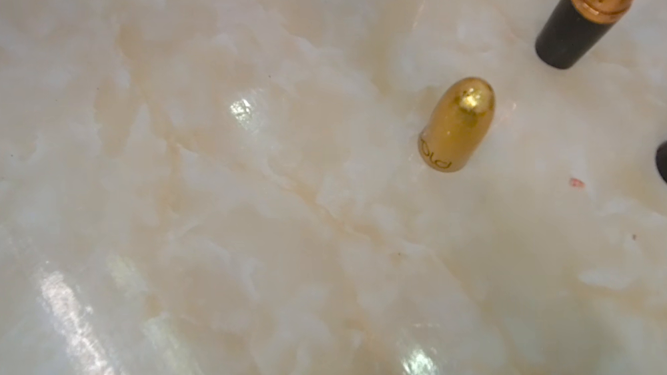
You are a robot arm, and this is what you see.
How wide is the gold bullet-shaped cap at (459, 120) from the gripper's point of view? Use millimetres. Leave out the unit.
17
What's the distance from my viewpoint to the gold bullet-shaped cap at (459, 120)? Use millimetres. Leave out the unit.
135
